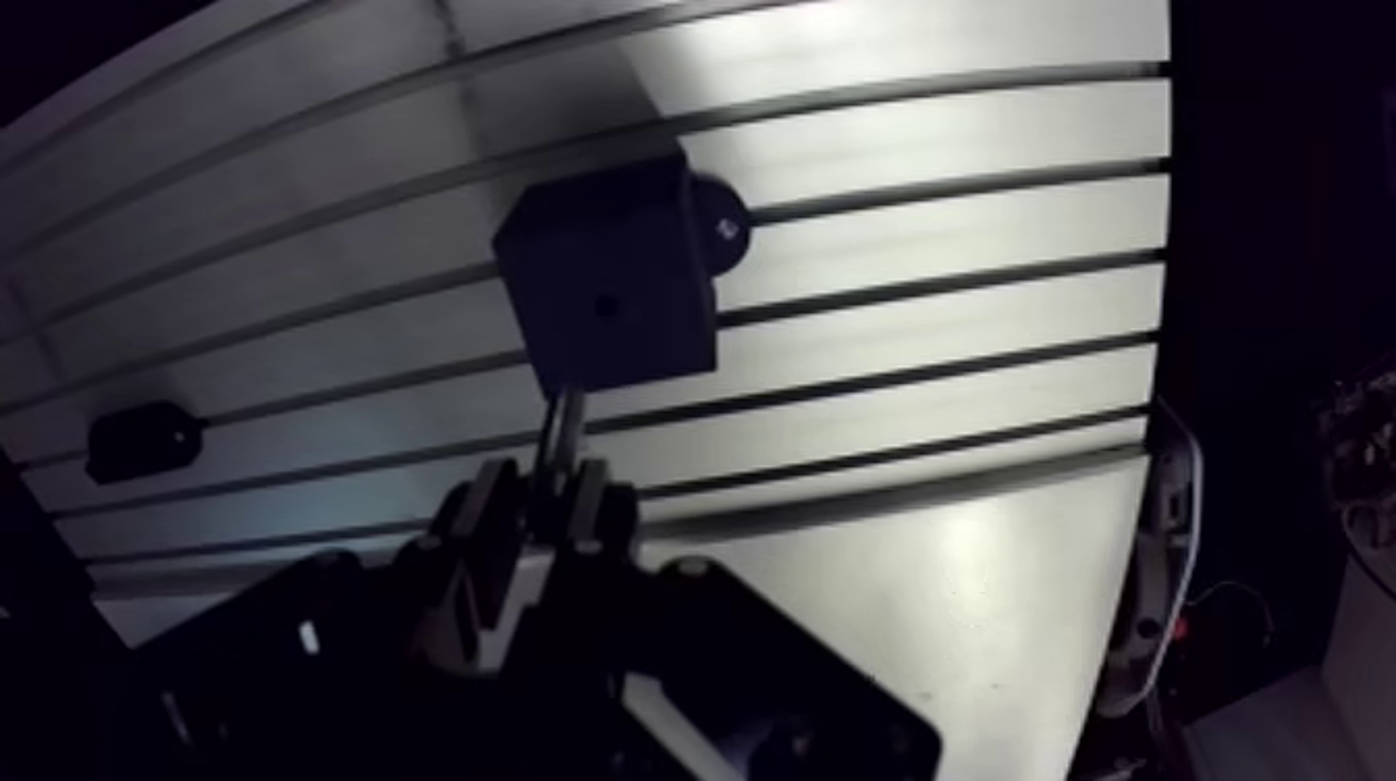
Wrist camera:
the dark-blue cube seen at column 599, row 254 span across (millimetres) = 75
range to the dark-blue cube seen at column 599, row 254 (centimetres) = 29.6
